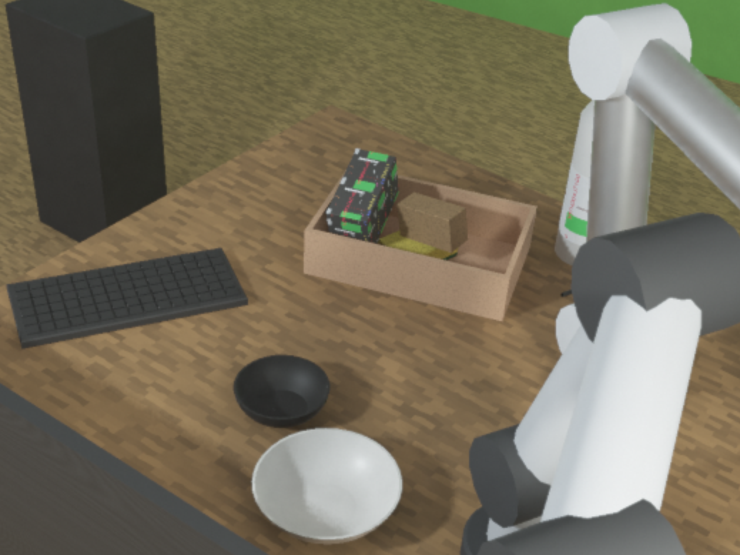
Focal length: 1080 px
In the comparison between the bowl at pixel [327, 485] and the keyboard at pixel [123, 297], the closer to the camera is the bowl.
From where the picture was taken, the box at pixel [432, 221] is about 156 cm away.
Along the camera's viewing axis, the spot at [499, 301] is 151 cm out.
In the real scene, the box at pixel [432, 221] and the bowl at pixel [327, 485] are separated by 46 cm, point to point.
